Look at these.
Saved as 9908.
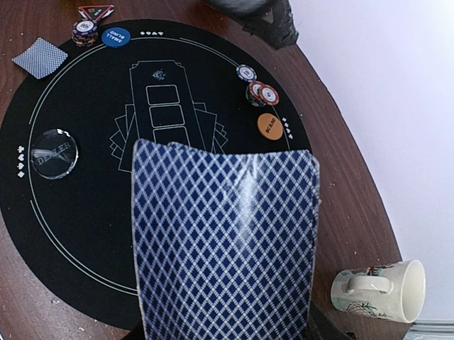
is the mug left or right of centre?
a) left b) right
b)
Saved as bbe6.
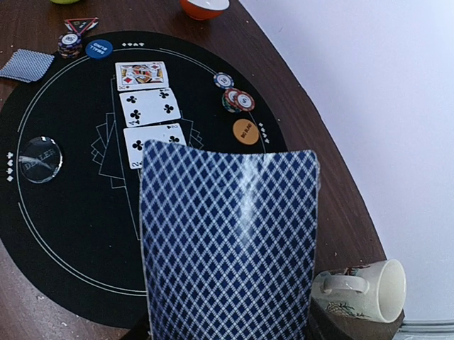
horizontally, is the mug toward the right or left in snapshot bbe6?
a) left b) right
b)
